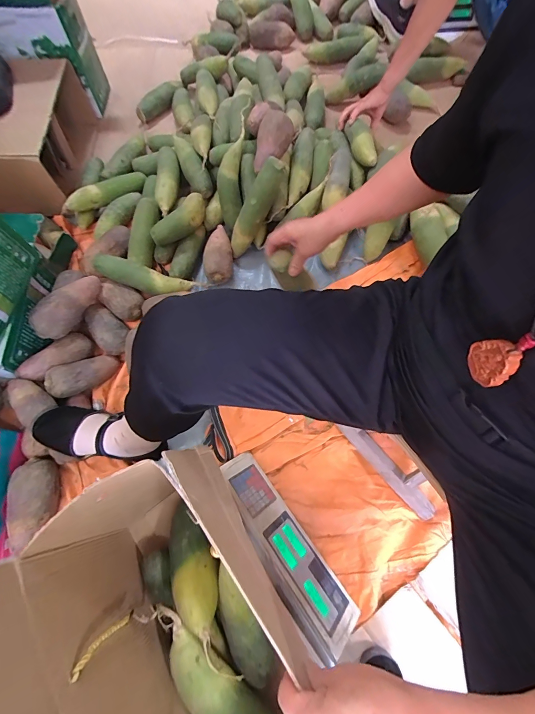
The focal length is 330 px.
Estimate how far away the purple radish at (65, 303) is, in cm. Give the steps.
Edge pixels: (35, 332), (101, 281)
Actual size ≈ 17.1 cm
Size in the image = sqrt((101 - 35)^2 + (332 - 281)^2) = 83 px
Distance from the camera = focal length * actual size / size in the image = 330 * 17.1 / 83 = 68.0 cm
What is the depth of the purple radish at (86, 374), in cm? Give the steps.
Edge pixels: (43, 385), (119, 365)
Actual size ≈ 16.1 cm
Size in the image = sqrt((119 - 43)^2 + (385 - 365)^2) = 79 px
Distance from the camera = focal length * actual size / size in the image = 330 * 16.1 / 79 = 67.3 cm
